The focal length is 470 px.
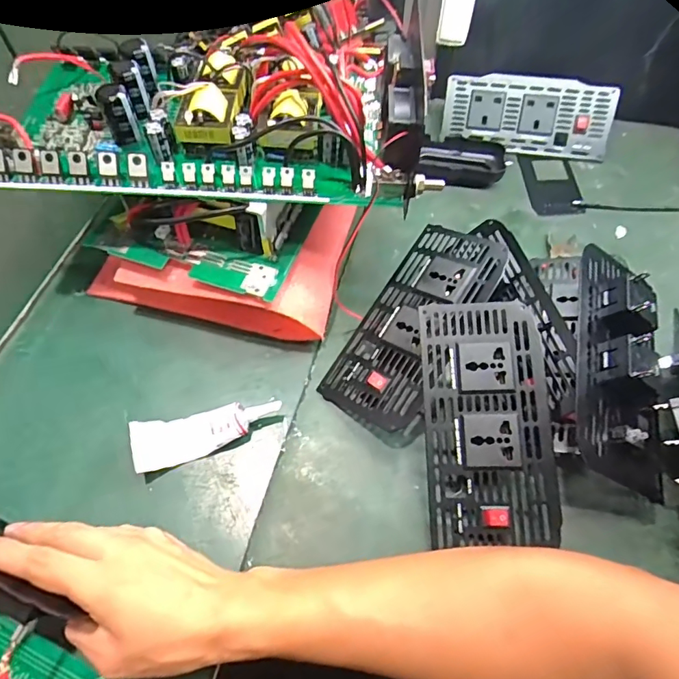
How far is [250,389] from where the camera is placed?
1.371ft

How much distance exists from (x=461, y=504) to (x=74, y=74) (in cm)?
52.1

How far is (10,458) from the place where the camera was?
1.253ft

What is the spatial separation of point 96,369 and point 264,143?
247mm

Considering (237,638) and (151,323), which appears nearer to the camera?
(237,638)

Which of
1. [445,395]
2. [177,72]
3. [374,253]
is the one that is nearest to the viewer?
[445,395]

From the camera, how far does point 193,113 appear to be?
37.5cm

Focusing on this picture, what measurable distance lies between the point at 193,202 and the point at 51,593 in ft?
0.955

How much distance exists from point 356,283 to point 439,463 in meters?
0.202

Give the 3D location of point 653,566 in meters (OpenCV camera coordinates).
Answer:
(0.225, 0.163, 0.339)

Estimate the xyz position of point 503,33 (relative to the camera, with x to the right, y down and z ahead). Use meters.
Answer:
(0.199, -0.372, 0.576)

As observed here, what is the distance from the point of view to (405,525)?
0.355 meters

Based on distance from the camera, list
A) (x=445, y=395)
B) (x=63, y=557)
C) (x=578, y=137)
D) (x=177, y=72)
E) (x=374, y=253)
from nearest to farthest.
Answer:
(x=63, y=557)
(x=445, y=395)
(x=177, y=72)
(x=374, y=253)
(x=578, y=137)

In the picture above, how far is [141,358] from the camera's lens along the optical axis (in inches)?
17.00

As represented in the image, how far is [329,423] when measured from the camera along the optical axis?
397mm

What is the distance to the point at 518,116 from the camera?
0.551 meters

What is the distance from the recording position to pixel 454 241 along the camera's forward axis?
0.430 m

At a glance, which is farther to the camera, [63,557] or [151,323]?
[151,323]

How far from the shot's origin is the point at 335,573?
30.8 centimetres

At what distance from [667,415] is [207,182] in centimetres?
39.3

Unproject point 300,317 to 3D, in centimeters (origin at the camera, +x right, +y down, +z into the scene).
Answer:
(-3.3, -1.9, 41.0)

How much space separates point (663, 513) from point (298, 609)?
0.278 meters

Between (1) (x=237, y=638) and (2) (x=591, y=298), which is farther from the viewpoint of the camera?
(2) (x=591, y=298)
